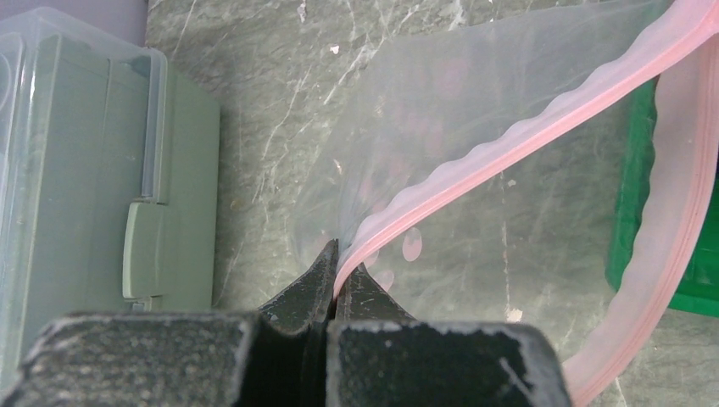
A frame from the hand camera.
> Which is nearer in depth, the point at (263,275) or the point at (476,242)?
the point at (476,242)
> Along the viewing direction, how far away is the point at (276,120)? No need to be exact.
roughly 459 millimeters
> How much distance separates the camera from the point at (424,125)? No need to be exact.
roughly 391 millimeters
